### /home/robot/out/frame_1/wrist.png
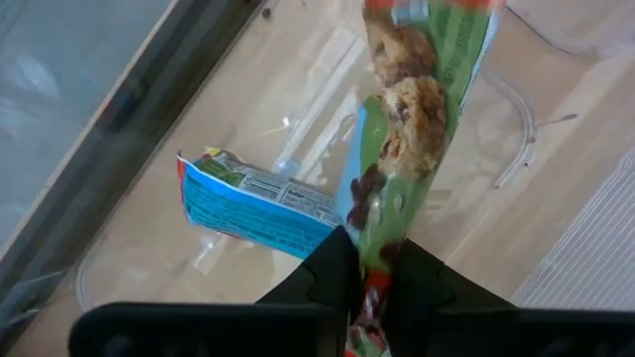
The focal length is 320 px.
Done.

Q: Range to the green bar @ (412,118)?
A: About 0.08 metres.
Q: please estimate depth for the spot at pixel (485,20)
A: About 0.07 metres.
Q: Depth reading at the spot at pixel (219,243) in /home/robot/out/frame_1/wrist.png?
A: About 0.15 metres.
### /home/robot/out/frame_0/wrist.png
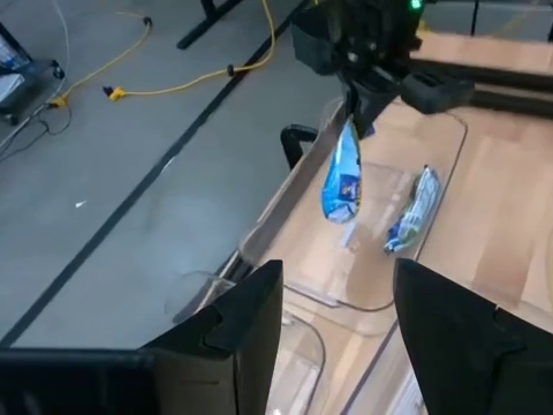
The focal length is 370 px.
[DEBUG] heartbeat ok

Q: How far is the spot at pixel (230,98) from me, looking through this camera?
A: About 2.15 metres.
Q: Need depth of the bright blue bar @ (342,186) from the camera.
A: About 0.33 metres.
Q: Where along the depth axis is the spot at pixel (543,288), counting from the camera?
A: About 0.37 metres.
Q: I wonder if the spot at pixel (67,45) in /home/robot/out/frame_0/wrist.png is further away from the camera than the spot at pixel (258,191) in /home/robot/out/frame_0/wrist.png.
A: Yes.
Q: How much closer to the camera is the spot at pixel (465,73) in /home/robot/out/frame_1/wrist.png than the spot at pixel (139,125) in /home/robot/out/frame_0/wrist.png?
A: 2.14 metres.
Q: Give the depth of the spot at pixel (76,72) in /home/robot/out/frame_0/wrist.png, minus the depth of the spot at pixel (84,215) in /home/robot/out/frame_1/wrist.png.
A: 2.65 metres.
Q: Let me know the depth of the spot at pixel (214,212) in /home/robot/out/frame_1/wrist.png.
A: About 0.13 metres.
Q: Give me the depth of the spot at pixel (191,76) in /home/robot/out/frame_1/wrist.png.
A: About 0.14 metres.
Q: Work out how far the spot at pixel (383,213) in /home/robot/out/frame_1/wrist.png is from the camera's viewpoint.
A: About 0.08 metres.
